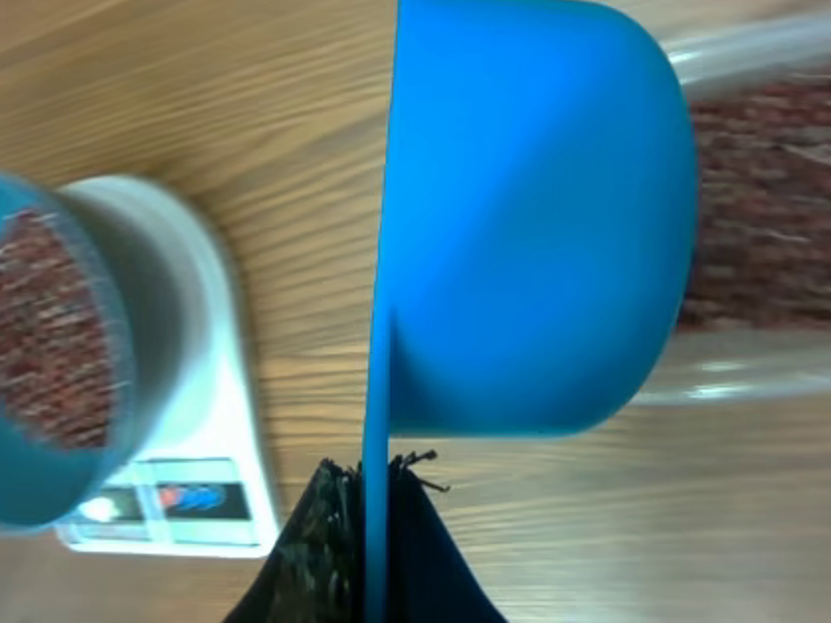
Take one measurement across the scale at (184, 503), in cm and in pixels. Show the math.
Actual size ≈ 21.1 cm
Edge pixels: (167, 554), (169, 192)
Size in the image = √((169 − 167)² + (554 − 192)²) = 362 px
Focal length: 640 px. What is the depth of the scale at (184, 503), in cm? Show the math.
Distance = focal length × actual size ÷ size in the image = 640 × 21.1 ÷ 362 = 37.3 cm
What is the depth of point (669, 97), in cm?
10.9
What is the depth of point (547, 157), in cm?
9.9
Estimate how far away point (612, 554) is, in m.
0.301
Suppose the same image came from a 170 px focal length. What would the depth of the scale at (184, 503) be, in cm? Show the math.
Distance = focal length × actual size ÷ size in the image = 170 × 21.1 ÷ 362 = 9.9 cm
